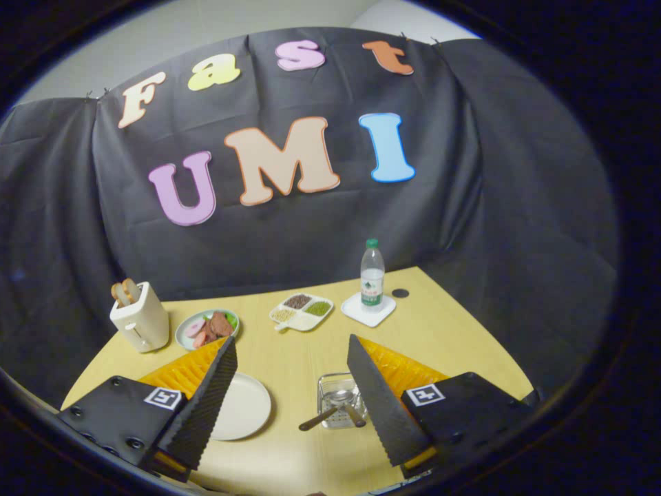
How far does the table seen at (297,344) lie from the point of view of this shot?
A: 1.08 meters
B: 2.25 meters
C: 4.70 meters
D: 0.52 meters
D

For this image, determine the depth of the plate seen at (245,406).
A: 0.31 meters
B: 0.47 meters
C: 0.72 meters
A

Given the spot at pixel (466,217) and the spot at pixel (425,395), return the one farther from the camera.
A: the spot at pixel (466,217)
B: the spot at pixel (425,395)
A

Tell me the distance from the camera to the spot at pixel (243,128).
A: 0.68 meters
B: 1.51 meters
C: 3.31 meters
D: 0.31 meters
A

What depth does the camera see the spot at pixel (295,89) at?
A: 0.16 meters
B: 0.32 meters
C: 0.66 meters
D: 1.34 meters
C

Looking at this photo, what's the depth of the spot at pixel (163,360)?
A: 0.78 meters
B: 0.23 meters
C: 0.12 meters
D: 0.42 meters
D

